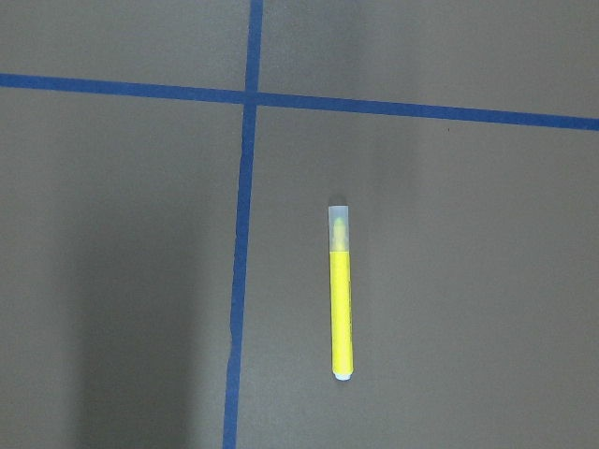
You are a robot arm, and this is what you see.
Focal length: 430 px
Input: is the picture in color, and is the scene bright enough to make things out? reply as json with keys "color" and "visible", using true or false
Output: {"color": true, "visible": true}
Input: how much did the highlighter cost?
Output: can't tell from the photo
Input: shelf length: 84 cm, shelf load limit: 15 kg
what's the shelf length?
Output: 84 cm
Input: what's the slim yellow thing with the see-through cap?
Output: a highlighter pen
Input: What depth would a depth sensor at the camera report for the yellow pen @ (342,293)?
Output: Close to 33.8 centimetres.
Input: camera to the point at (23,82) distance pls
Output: 32.8 centimetres, roughly.
